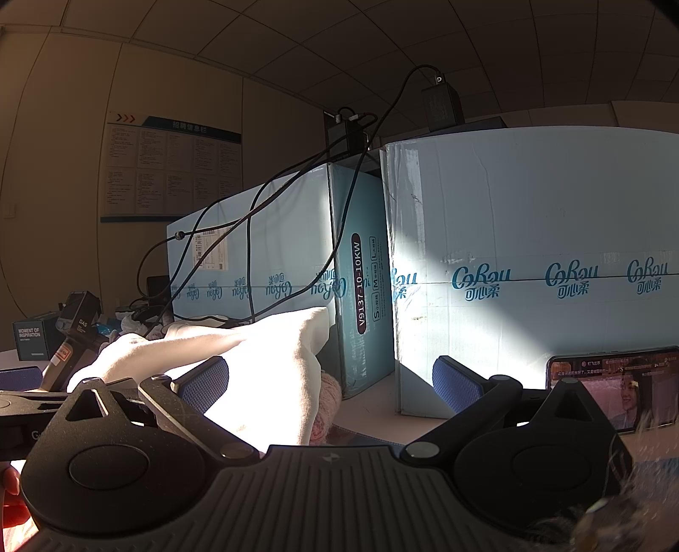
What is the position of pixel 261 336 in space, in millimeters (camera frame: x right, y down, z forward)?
(-63, 50, 291)

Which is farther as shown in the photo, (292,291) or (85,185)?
(85,185)

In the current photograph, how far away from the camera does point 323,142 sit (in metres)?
3.322

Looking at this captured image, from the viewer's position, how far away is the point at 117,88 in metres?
1.533

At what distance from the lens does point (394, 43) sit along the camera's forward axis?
2030 mm

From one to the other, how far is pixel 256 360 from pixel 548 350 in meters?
0.258

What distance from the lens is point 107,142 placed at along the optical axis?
5.087ft

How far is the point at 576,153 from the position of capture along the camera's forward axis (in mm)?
200

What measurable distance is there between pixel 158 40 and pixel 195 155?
3.398ft

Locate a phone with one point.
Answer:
[611,387]

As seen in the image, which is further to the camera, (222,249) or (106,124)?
(106,124)

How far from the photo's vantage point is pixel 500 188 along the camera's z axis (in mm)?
241

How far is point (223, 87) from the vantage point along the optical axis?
224.5cm

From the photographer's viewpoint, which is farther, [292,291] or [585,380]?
[292,291]

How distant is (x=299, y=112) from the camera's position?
300.2 centimetres

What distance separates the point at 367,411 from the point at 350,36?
2650 millimetres

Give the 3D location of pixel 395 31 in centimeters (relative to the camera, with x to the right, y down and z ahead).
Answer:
(52.9, -197.7, 187.3)

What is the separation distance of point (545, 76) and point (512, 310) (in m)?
3.516
